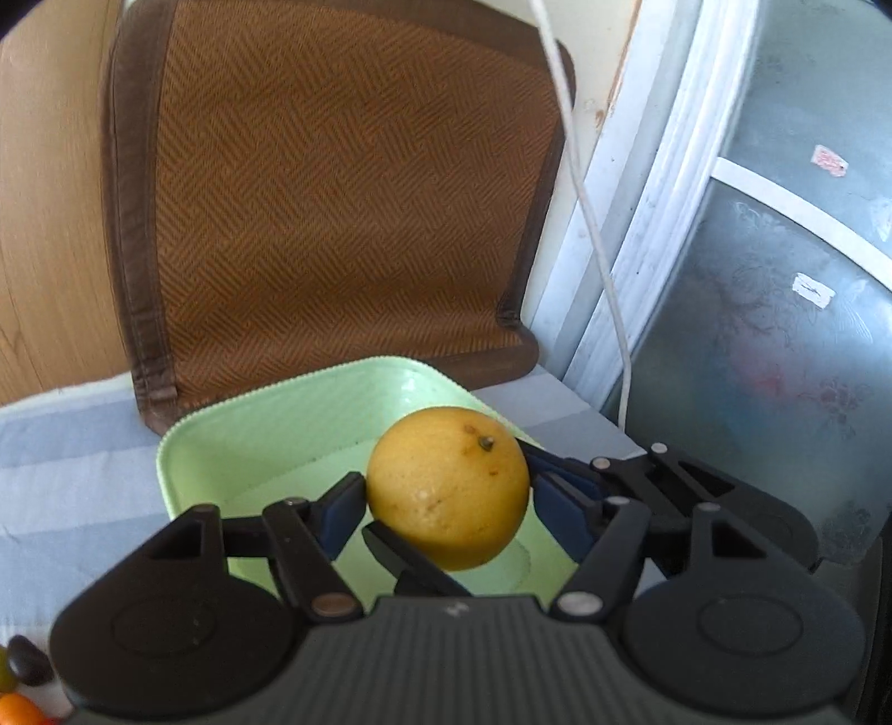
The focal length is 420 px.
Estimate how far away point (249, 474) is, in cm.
21.2
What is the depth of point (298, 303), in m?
0.303
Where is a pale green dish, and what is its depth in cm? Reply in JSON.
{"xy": [255, 449], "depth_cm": 21.1}
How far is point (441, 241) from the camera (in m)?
0.341
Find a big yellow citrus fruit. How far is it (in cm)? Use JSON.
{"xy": [447, 479], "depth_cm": 13.8}
